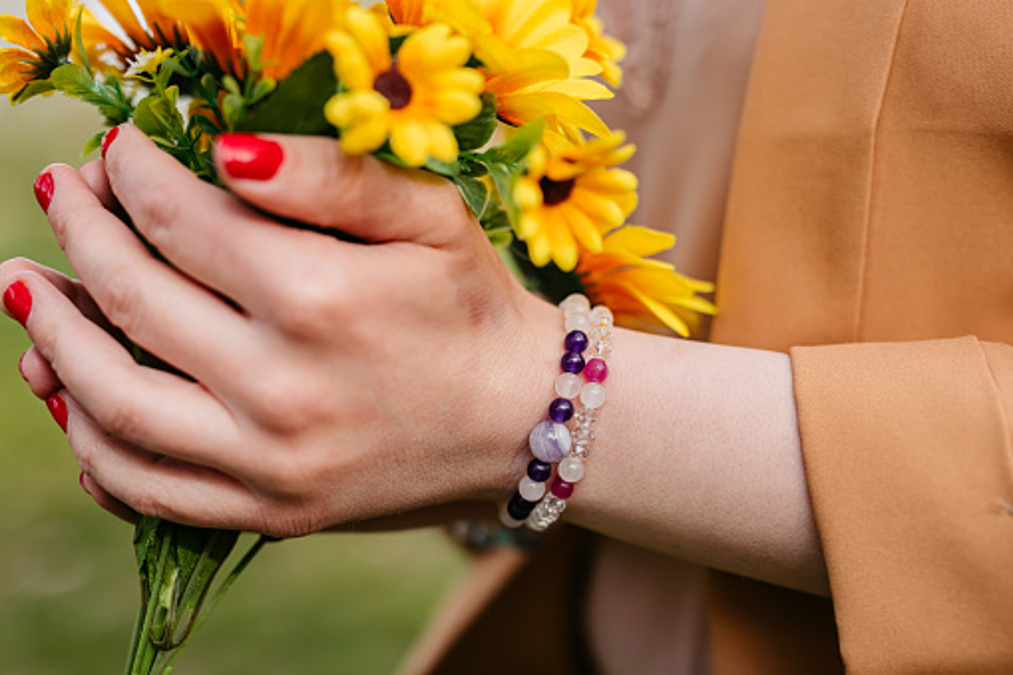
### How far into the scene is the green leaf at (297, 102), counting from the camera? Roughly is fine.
0.30 meters.

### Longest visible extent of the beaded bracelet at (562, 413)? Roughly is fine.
0.07 meters.

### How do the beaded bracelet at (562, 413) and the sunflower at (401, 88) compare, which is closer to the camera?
The sunflower.

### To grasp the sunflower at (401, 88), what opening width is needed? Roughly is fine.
0.04 meters.

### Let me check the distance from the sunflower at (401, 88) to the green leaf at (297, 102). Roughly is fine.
0.03 meters.

